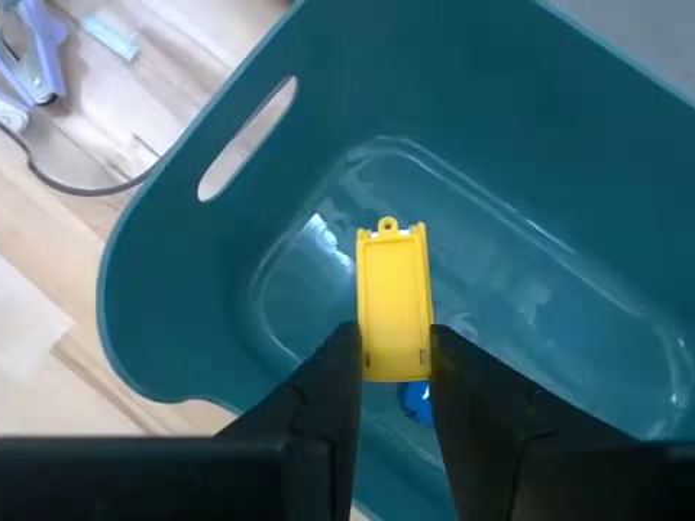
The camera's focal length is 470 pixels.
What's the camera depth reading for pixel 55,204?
The camera is 27.3 centimeters from pixel 55,204.
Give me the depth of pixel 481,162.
It's about 25.7 centimeters away.
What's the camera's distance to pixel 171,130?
Approximately 28.0 centimeters.
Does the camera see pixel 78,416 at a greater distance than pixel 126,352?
Yes
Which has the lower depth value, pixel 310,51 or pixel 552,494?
The nearer one is pixel 552,494.
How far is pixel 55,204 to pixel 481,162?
Somewhere around 24.4 centimeters.
